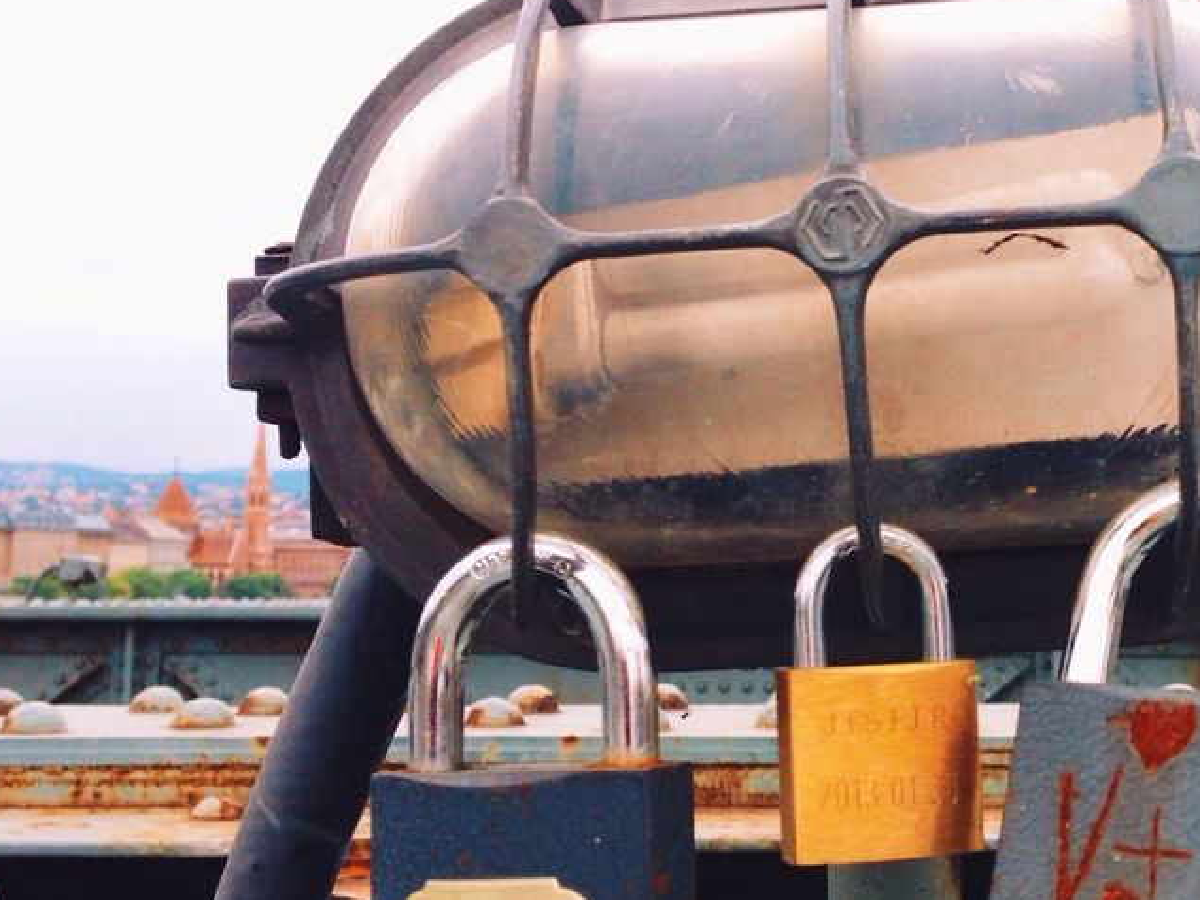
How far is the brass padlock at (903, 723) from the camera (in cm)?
30.9
